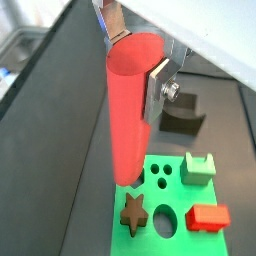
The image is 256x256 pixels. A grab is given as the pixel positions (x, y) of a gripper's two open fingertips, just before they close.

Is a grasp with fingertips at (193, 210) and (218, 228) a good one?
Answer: No

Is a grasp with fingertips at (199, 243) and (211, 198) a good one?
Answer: Yes

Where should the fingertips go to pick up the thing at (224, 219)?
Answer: [[190, 202], [221, 237]]

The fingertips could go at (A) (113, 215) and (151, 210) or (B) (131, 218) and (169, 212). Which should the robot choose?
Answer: A

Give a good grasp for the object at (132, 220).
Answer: [[116, 215], [152, 217]]

